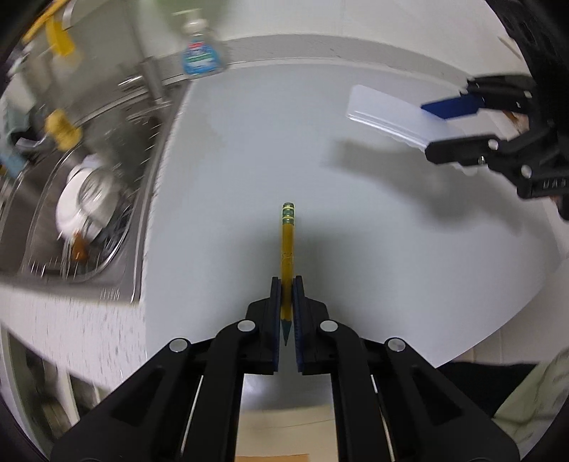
How far from the camera would you say the grey counter at <248, 149> is (m)? Roughly is fine.
0.23
Quick check: how far is the grey counter at <248, 149> from the yellow pencil at <287, 245> (m)? Roughly is fine.
0.14
Which sits closer to the camera, the yellow pencil at <287, 245> or the spot at pixel <153, 265>, in this frame?
yellow pencil at <287, 245>
hey which is further back, the spot at pixel <124, 331> or the spot at pixel <308, 105>
spot at pixel <308, 105>
Compare the depth of the spot at pixel <358, 247> and the spot at pixel <248, 114>. Which is farther?
spot at pixel <248, 114>
How far off is the spot at pixel <187, 278> from whoever took this picture (m)? Roughly is fine.
0.17
How far away from the viewer does the spot at pixel <384, 299> sit (m)? Roughly is fine.
0.16
